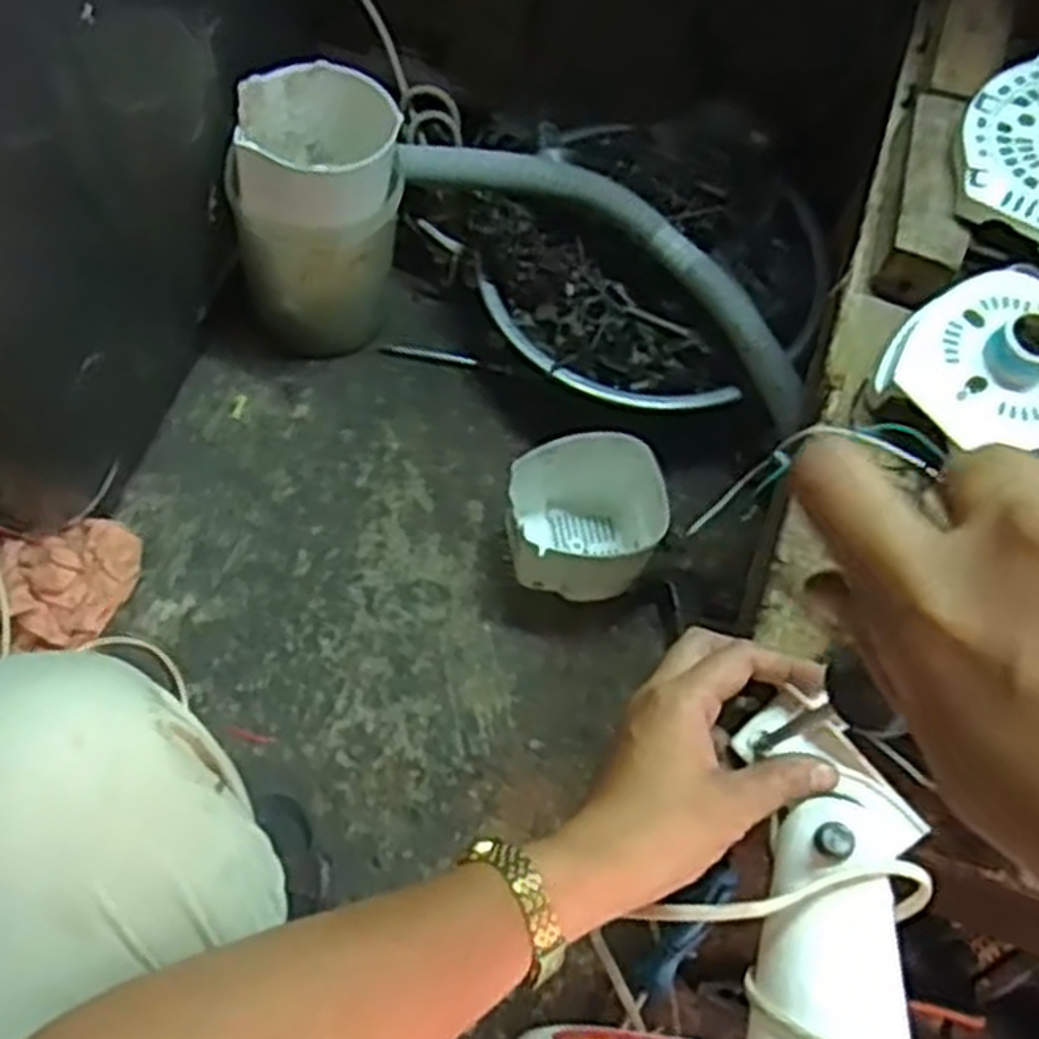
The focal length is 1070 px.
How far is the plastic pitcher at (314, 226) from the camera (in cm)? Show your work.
Endpoints: (316, 60), (316, 357)
Real size ~ 25.0 cm
Apparent size = 357 - 60 = 297 px
Depth = focal length * real size / apparent size = 1070 * 25.0 / 297 = 90.1 cm
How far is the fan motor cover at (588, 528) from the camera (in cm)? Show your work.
Endpoints: (588, 432), (588, 603)
Real size ~ 13.7 cm
Apparent size = 603 - 432 = 171 px
Depth = focal length * real size / apparent size = 1070 * 13.7 / 171 = 85.7 cm
